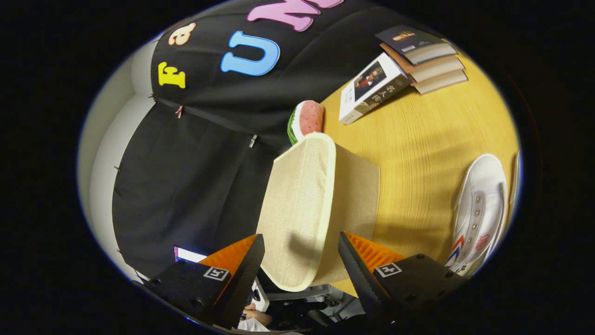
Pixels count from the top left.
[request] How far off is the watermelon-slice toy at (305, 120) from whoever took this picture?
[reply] The camera is 536 millimeters from the watermelon-slice toy at (305, 120).
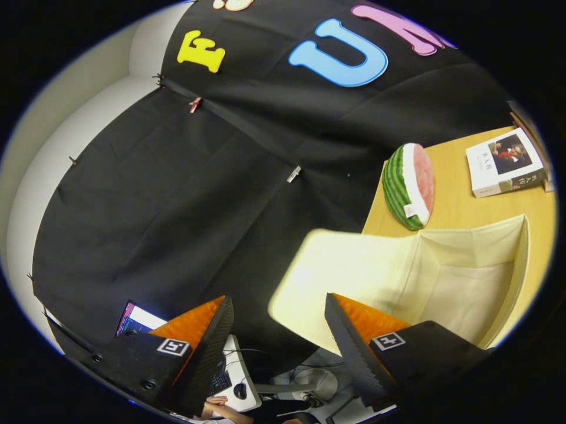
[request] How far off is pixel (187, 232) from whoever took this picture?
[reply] The camera is 769 millimeters from pixel (187, 232).
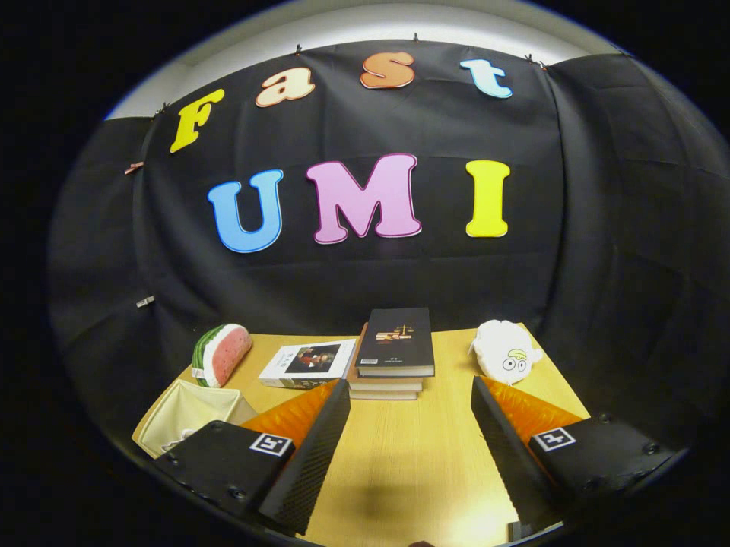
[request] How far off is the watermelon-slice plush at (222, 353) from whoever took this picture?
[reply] The camera is 613 millimeters from the watermelon-slice plush at (222, 353).
